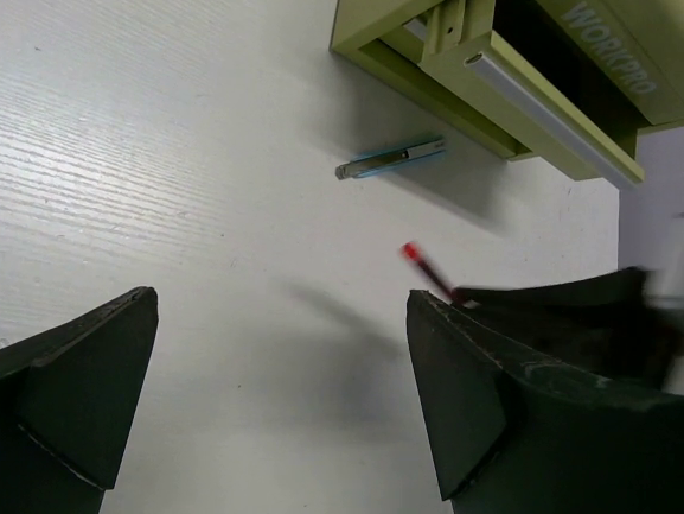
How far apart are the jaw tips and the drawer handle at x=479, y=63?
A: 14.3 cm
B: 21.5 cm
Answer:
B
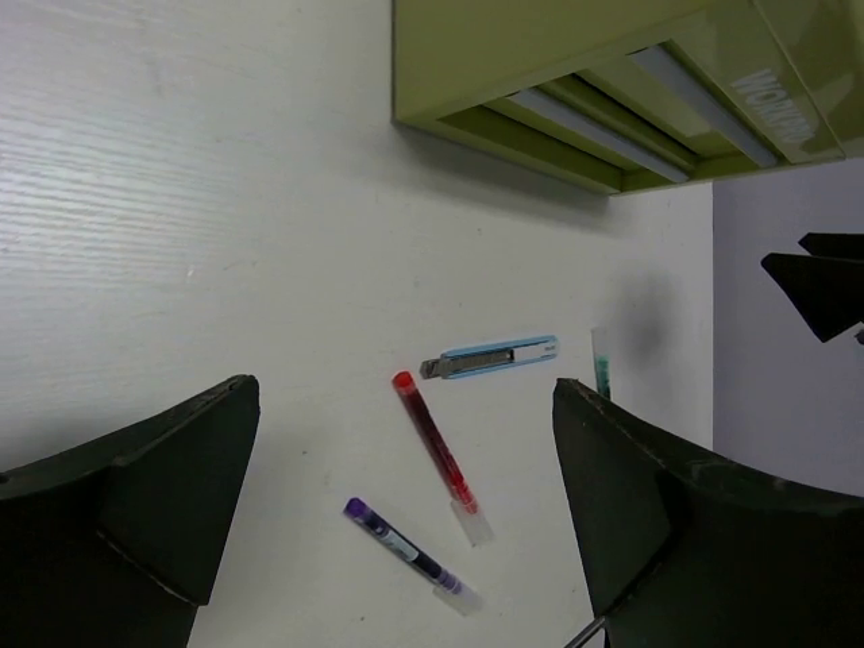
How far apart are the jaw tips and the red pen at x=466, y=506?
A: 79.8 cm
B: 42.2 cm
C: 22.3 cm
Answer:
C
